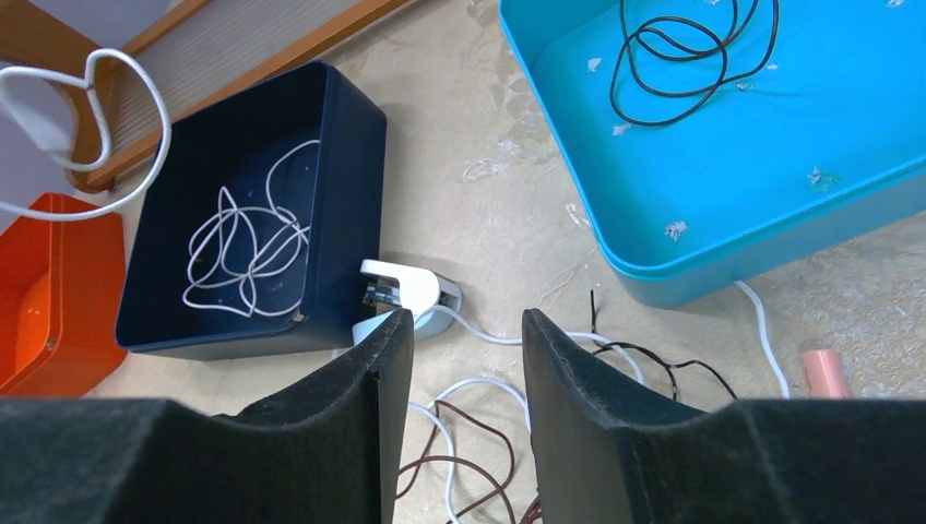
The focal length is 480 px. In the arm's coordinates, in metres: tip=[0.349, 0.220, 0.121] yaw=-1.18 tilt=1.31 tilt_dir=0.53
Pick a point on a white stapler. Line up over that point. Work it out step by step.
White stapler: at (410, 288)
Spot straight below the gripper: (568, 370)
Gap right in the picture: about -0.077 m
Gap up in the picture: about 0.046 m
Picture right, in the arm's axes = (cos(yaw), sin(yaw)) = (cos(-1.18), sin(-1.18)) = (0.381, -0.925)
Picture up, in the arm's axes = (-sin(yaw), cos(yaw)) = (0.925, 0.381)
Move = gap right * picture right + gap up * picture up = -0.077 * (0.381, -0.925) + 0.046 * (0.925, 0.381) = (0.013, 0.089) m
Goal = tip + move = (0.349, 0.220) + (0.013, 0.089) = (0.362, 0.309) m
Length of the move = sqrt(0.013^2 + 0.089^2) = 0.090 m
Lined up before moving (within 0.02 m)? 0.090 >= 0.02, so no
